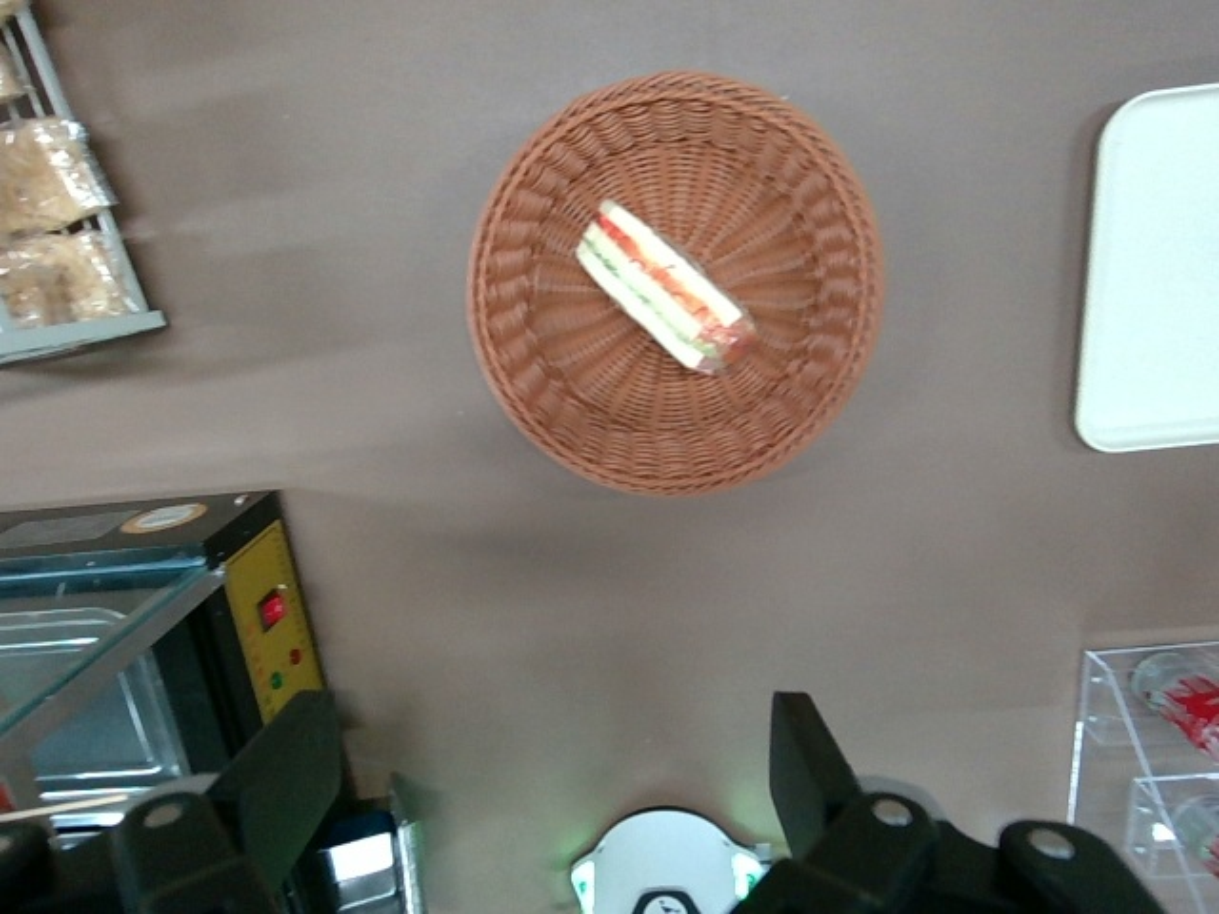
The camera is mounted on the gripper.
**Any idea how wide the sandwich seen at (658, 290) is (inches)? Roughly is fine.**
2 in

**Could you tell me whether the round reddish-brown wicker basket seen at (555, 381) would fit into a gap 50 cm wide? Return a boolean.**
true

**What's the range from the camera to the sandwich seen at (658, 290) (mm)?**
479 mm

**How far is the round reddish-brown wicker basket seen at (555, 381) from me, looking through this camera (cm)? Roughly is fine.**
59 cm

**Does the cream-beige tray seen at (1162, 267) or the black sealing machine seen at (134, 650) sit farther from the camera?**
the cream-beige tray

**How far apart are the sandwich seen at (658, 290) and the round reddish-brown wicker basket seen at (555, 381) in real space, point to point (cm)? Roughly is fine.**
14 cm

